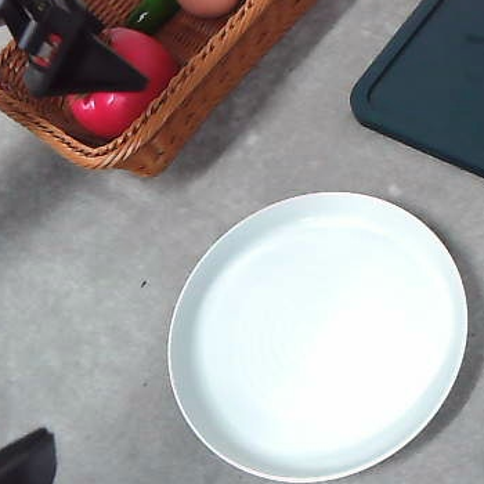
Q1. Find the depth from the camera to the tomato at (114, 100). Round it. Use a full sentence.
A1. The picture puts the tomato at (114, 100) at a depth of 45 centimeters.

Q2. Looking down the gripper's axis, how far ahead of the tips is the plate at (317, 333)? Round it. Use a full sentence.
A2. Only counting the approach direction, the plate at (317, 333) is forward of the fingertip plane by 25 centimeters.

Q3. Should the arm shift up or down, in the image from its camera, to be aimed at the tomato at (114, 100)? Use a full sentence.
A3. For pointing at the tomato at (114, 100), the required shift in the wrist image is up.

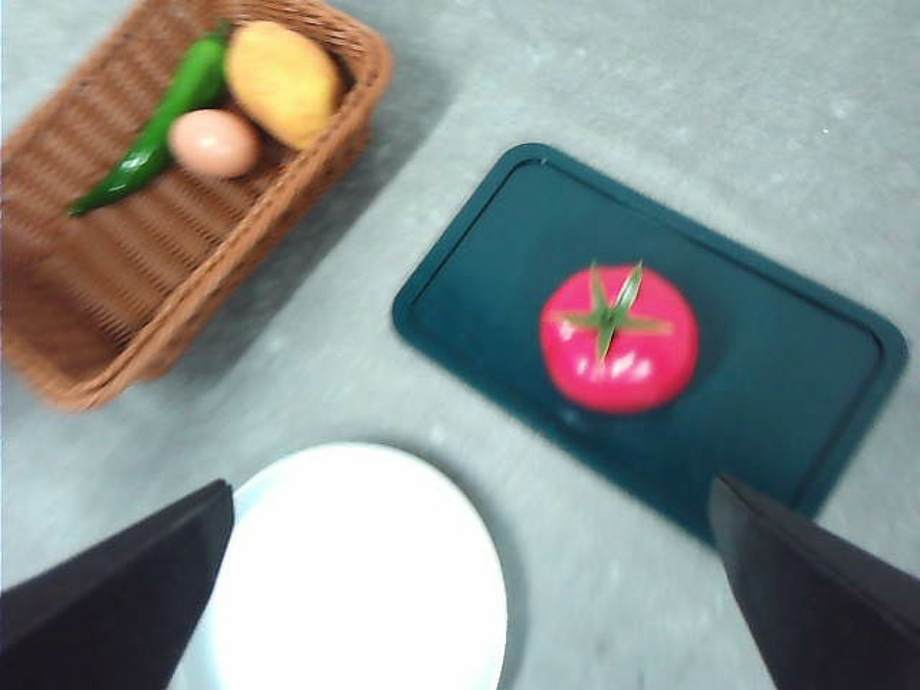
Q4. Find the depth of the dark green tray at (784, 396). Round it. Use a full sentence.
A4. The picture puts the dark green tray at (784, 396) at a depth of 36 centimeters.

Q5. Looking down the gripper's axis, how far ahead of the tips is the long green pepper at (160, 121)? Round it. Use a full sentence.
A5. Only counting the approach direction, the long green pepper at (160, 121) is forward of the fingertip plane by 35 centimeters.

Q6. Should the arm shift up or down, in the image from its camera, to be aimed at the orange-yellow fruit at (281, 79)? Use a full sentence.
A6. For pointing at the orange-yellow fruit at (281, 79), the required shift in the wrist image is up.

